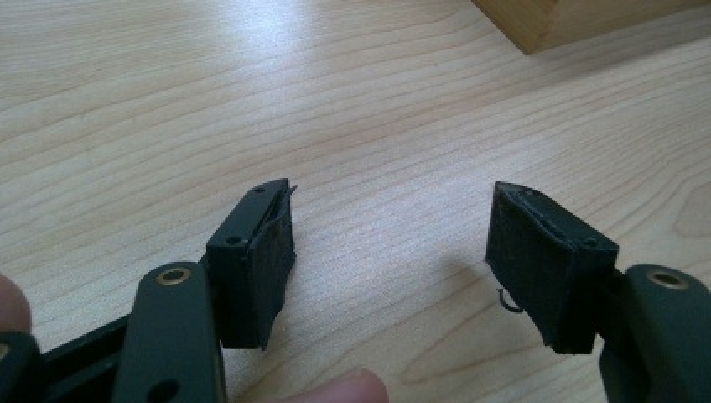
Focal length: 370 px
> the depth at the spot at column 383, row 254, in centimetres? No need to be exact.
about 11 centimetres
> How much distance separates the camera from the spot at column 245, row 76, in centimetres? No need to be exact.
about 14 centimetres
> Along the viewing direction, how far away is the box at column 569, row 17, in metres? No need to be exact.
about 0.15 metres
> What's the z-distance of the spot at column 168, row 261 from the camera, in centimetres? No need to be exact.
about 10 centimetres
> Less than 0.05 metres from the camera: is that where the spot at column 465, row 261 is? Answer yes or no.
no
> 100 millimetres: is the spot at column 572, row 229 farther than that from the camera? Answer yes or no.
no
